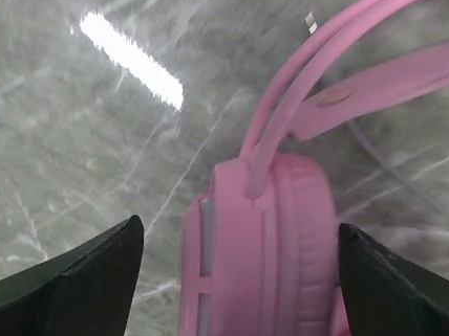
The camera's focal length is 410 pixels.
How far from the camera would you say the pink headband at (x=446, y=64) is?
Answer: 13 cm
Find the left/right offset of the pink headband at (x=446, y=64) relative to the tips of the gripper.
Answer: 7 cm right
